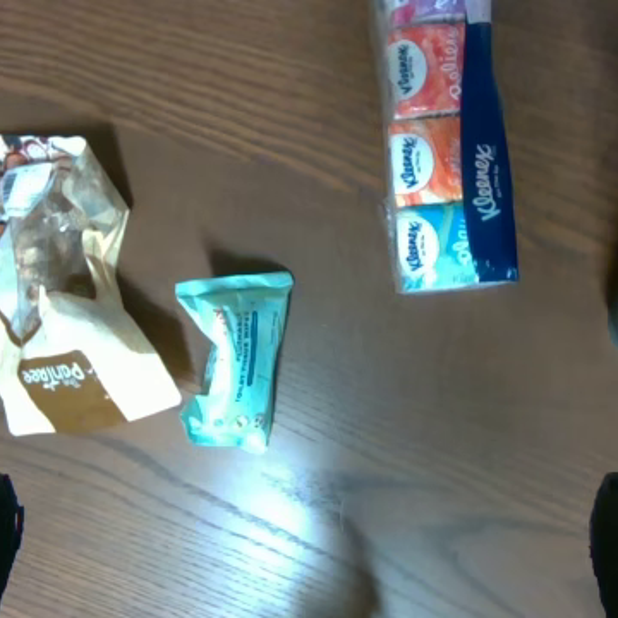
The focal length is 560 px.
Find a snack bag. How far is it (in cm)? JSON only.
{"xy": [78, 366], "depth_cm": 38.0}
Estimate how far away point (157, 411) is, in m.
0.403
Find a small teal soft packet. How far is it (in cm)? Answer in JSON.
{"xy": [234, 306], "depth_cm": 36.8}
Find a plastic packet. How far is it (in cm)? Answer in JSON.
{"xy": [452, 191], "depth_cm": 33.8}
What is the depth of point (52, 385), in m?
0.394
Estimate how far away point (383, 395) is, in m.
0.406
